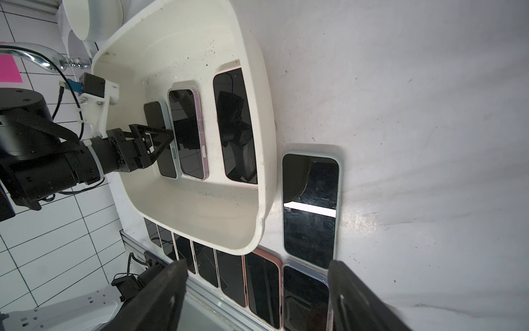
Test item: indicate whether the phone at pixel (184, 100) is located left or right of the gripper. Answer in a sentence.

Pretty sure it's left.

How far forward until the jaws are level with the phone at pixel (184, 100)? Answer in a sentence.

That'd be 26 cm.

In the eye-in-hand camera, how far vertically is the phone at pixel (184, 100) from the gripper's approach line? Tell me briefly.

Around 4 cm up, I think.

